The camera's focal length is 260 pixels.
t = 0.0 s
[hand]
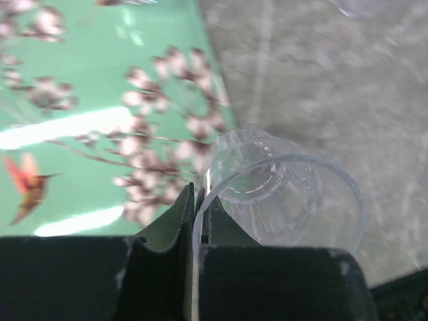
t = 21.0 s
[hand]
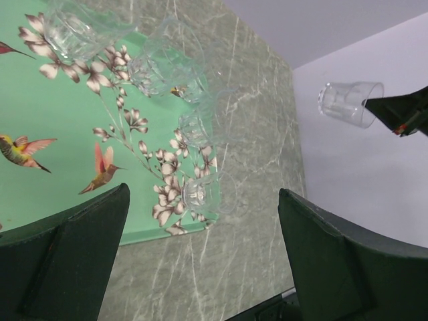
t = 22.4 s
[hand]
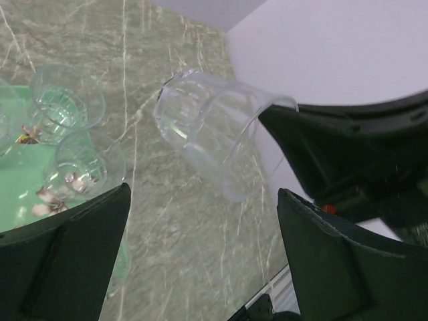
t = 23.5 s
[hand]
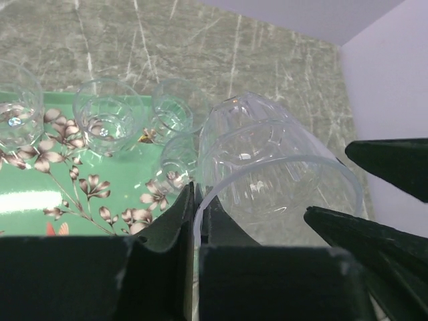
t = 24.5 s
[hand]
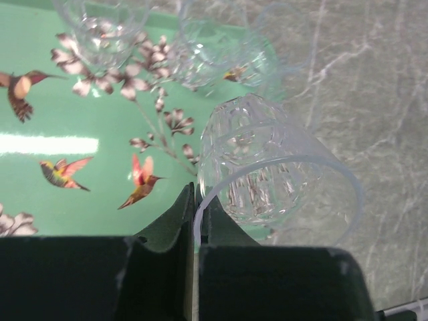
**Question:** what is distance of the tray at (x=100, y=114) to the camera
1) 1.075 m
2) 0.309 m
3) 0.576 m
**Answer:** 2

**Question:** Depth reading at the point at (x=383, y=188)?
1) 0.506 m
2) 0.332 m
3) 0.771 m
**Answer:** 1

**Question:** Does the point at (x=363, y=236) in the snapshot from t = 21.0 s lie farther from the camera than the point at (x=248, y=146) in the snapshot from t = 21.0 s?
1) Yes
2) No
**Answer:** 2

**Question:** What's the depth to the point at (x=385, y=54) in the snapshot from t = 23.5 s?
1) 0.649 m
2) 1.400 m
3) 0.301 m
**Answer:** 1

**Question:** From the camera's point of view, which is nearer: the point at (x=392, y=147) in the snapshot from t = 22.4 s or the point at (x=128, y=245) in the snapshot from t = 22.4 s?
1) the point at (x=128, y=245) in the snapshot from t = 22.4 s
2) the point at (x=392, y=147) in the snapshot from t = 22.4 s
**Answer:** 2

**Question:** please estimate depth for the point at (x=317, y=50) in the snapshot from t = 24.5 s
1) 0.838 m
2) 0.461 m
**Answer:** 2

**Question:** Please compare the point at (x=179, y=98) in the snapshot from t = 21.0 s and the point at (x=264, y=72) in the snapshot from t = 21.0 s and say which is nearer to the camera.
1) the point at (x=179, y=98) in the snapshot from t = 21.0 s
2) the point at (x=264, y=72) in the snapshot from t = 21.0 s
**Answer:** 1

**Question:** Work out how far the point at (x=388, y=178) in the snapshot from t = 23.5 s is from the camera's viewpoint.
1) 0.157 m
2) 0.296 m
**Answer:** 1

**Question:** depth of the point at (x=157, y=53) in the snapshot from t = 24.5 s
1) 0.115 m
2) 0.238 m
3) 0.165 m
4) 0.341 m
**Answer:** 4

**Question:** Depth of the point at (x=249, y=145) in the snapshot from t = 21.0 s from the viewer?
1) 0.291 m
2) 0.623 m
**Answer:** 2

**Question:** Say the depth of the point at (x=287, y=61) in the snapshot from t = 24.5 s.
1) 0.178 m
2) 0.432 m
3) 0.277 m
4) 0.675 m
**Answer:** 2

